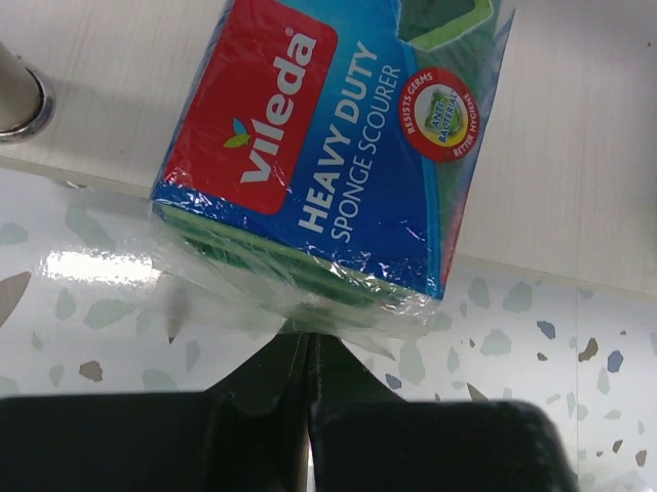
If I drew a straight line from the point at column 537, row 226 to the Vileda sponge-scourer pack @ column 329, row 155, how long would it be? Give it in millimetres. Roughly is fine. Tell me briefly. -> About 128mm, straight-line.
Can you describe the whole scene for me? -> A black gripper reaches in from the bottom of the view towards a plastic-wrapped Vileda pack with a red and blue label. The pack lies across the edge of a pale, wood-grained surface, with a shiny white speckled terrazzo-style surface beside it. Part of a round, pale post with a shiny metal ring at its base shows at the left.
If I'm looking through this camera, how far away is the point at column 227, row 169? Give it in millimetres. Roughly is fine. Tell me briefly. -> The camera is 90mm from the point at column 227, row 169.
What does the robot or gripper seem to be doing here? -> Grasping or moving a packaged item
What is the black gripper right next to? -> The gripper is right at the end of a plastic-wrapped pack of sponge scourers.
